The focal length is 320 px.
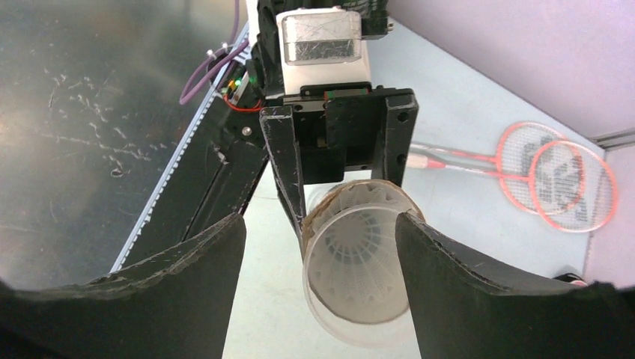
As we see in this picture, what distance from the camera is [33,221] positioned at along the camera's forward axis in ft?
1.429

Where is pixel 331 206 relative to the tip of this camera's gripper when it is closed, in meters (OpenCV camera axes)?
(0.006, -0.005, 0.006)

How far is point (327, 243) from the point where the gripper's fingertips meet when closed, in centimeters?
2.9

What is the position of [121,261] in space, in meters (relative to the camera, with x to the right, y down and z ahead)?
(-0.284, 0.117, 0.457)

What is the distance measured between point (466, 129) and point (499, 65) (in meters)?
0.183

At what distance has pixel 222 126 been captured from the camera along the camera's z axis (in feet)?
1.709

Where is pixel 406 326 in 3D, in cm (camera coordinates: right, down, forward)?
(4.0, 6.8, 14.9)

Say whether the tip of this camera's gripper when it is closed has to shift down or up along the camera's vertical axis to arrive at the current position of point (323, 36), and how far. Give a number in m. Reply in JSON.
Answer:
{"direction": "up", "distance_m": 0.094}

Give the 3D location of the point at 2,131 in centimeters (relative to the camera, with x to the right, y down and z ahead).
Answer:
(-43.9, -6.7, 44.1)

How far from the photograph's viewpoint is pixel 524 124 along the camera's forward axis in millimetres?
698

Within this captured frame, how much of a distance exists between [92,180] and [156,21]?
273 mm

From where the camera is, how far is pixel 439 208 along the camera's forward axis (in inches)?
24.22

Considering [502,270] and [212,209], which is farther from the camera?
[212,209]

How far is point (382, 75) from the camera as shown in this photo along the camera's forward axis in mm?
621

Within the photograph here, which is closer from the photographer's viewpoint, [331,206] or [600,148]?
[331,206]

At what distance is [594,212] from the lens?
712mm

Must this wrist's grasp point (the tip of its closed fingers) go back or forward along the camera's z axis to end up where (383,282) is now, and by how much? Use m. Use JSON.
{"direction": "forward", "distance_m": 0.019}

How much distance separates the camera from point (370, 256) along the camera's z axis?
0.179 m

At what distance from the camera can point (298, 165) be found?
22.8cm

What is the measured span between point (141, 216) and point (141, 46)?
0.269 meters

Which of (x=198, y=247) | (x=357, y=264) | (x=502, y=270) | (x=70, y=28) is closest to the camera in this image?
(x=502, y=270)

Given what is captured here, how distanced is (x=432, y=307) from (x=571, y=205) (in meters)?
0.788

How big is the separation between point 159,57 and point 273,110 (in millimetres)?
410

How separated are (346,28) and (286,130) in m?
0.073

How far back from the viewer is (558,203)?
689 millimetres

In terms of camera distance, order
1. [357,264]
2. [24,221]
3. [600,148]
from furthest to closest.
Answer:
[600,148]
[24,221]
[357,264]

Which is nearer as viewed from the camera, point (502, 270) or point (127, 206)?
point (502, 270)
